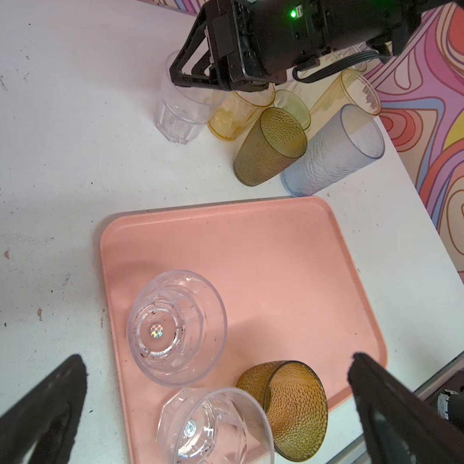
* **the dimpled olive-brown tumbler at (273, 147) lateral side relative to the gripper:** right
* **tool tip to the dimpled olive-brown tumbler at (273, 147) along axis (m):** 0.28
* **the tray at (270, 252) left-right offset from the fingertips (m):** right by 0.08
* **the tray at (270, 252) ahead of fingertips along the gripper's pointing direction (m):** 0.27
